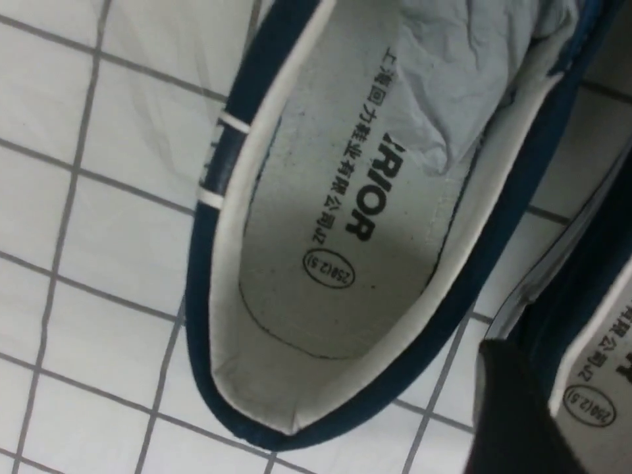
How far away does the point at (68, 440) sit from the point where this was shot?
Answer:
approx. 24.4 centimetres
What's the depth of the point at (523, 255) in this frame?
Answer:
approx. 19.2 centimetres
Which object lies further away from the lens, the point at (112, 387) or the point at (545, 321)?
Answer:
the point at (112, 387)
Measure the point at (542, 245) to the point at (68, 440), straight line.
Answer:
approx. 19.6 centimetres
Can you tell me which is farther away, the point at (6, 268) or the point at (542, 245)?
Answer:
the point at (6, 268)
depth of the point at (50, 155)
Answer:
approx. 21.8 centimetres
Tell me the distance between the point at (50, 155) and the point at (112, 387).
Answer:
approx. 8.9 centimetres
